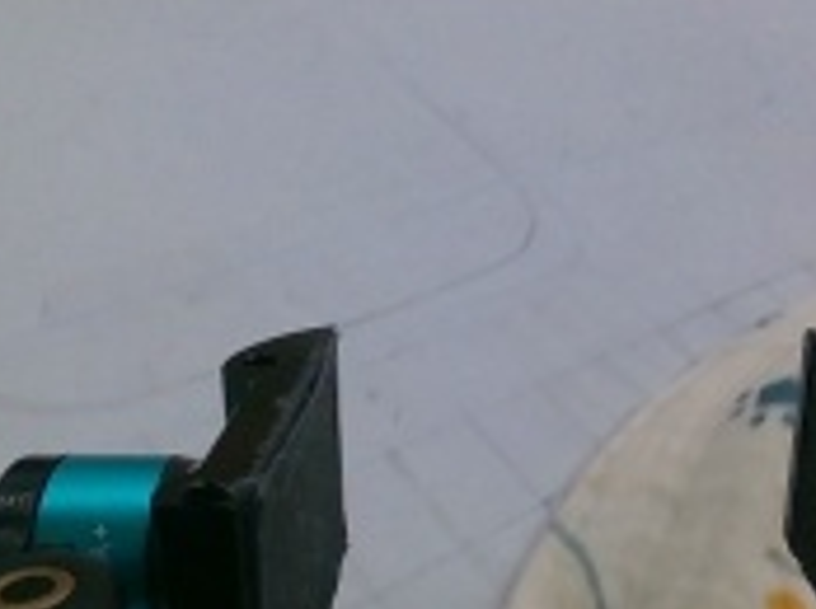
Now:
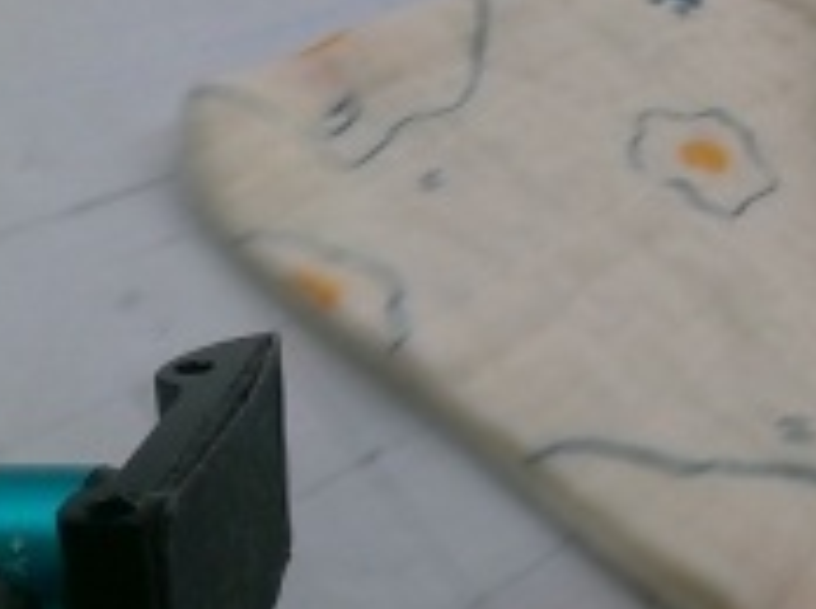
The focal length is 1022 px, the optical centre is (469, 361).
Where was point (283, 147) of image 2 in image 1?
[460, 290]
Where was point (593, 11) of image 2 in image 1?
[666, 187]
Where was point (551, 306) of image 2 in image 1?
[660, 402]
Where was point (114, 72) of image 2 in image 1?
[336, 238]
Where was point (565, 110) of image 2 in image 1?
[654, 261]
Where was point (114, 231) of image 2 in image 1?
[355, 349]
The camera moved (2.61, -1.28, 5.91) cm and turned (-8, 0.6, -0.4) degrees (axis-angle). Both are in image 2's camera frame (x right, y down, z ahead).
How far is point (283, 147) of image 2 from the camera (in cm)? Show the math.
In image 1: (460, 290)
Lens distortion: small
With the camera's turn undone = (460, 290) rotated by (8, -0.6, 0.4) degrees = (450, 144)
Disparity in x = 450 − 283 = 167 px
Pixels from centre = 450 − 469 = -19 px
Depth = (focal length × move right − pixels from centre × move ahead) ÷ disparity = (1022 × 2.61 − (-19) × 5.91) ÷ 167 = (2667.42 − (-112.29)) ÷ 167 = 2779.71 ÷ 167 = 16.6 cm
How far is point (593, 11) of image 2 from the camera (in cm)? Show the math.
In image 1: (666, 187)
Lens distortion: small
With the camera's turn undone = (666, 187) rotated by (8, -0.6, 0.4) degrees = (663, 38)
Disparity in x = 663 − 593 = 70 px
Pixels from centre = 663 − 469 = 194 px
Depth = (focal length × move right − pixels from centre × move ahead) ÷ disparity = (1022 × 2.61 − 194 × 5.91) ÷ 70 = (2667.42 − 1146.54) ÷ 70 = 1520.88 ÷ 70 = 21.7 cm
